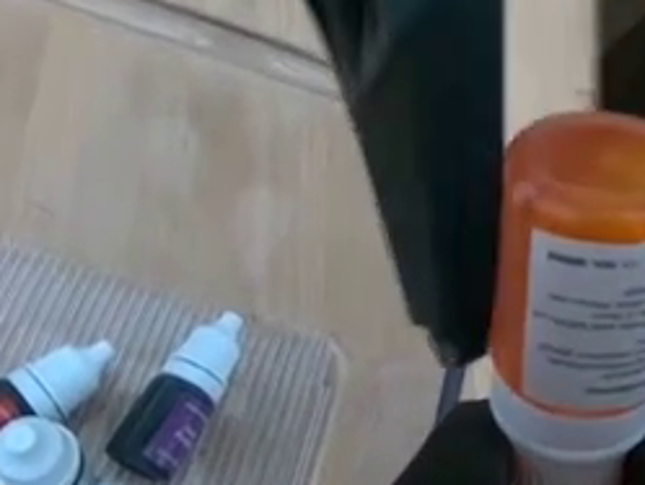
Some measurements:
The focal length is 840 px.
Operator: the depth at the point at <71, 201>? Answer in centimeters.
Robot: 25.9 cm.
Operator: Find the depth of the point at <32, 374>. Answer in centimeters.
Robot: 21.3 cm.
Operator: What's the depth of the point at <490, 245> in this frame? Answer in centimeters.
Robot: 7.8 cm.
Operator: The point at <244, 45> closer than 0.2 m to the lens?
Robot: No.
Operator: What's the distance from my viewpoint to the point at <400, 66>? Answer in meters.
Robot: 0.075 m.
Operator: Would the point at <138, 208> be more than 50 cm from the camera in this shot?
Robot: No.
